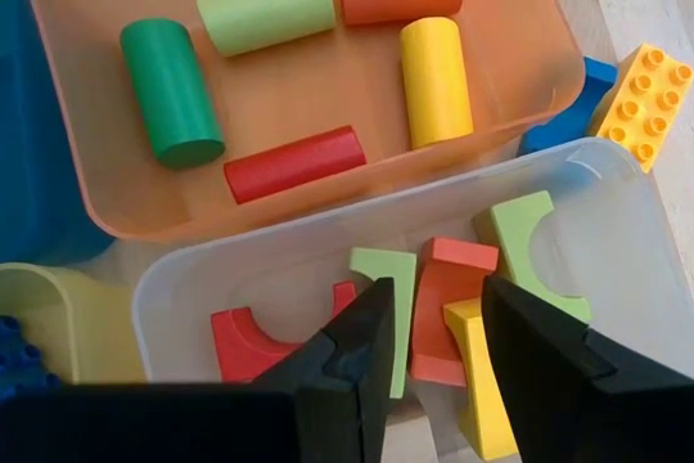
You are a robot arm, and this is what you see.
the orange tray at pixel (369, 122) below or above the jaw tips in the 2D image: Above
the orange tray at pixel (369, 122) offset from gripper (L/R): 1in left
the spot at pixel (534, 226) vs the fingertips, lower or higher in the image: Higher
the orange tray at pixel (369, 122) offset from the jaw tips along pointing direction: 5in
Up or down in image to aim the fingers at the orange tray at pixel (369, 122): Up
